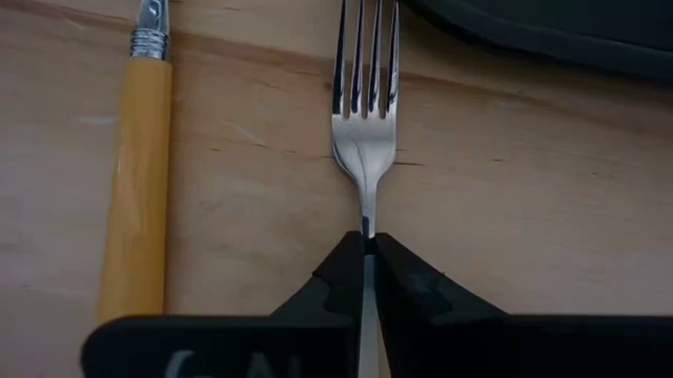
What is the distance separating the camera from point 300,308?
6.0 centimetres

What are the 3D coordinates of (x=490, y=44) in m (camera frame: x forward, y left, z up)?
(0.097, -0.043, 0.042)

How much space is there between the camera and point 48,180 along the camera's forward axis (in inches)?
3.98

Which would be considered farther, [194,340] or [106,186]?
[106,186]

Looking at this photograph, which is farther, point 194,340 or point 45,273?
point 45,273

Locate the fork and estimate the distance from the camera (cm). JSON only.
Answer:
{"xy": [364, 116], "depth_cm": 10.9}

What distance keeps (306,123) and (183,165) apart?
0.04 metres

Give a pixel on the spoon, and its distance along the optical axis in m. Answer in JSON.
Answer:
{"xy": [134, 180], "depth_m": 0.096}

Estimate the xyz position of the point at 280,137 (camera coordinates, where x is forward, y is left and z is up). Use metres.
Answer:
(0.108, 0.019, 0.017)

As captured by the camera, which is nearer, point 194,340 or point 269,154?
point 194,340

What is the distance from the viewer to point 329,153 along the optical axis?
0.11 meters

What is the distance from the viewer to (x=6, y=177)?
0.328 ft

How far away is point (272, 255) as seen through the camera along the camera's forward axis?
0.11 m

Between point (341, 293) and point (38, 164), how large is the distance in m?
0.10

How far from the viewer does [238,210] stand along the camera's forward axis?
106mm

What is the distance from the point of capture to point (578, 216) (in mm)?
116

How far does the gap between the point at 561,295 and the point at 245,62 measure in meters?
0.13

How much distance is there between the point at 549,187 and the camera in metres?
0.12
